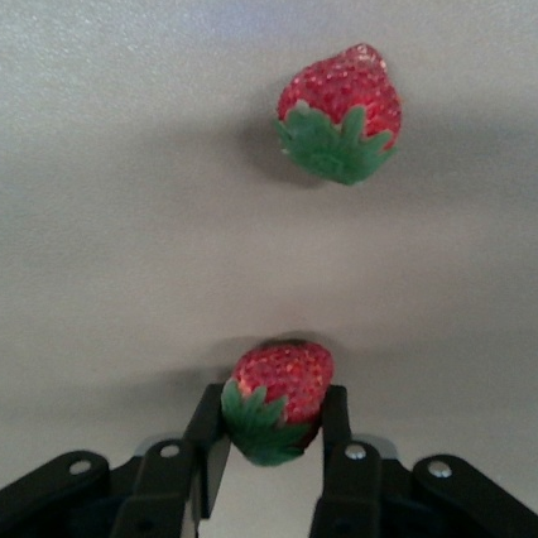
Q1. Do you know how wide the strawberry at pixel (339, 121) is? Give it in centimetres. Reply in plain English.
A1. The breadth of the strawberry at pixel (339, 121) is about 3.2 centimetres.

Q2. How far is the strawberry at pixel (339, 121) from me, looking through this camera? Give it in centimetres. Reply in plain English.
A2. From the viewpoint of this photo, the strawberry at pixel (339, 121) is 11.4 centimetres away.

